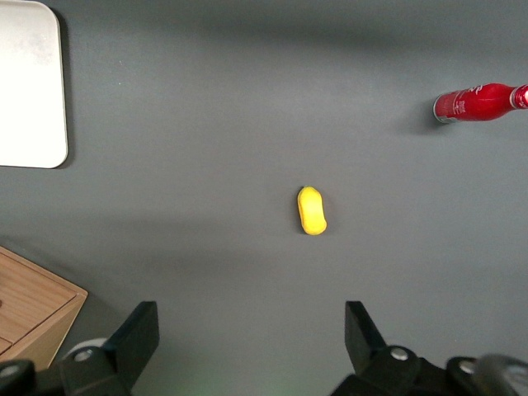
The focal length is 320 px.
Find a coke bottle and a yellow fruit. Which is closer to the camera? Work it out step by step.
Coke bottle: at (487, 102), depth ≈ 42.5 cm
Yellow fruit: at (308, 198), depth ≈ 53.3 cm
Compare the depths: 42.5 < 53.3
Answer: coke bottle
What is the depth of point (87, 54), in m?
0.525
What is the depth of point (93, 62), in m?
0.528
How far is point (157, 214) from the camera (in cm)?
58.0
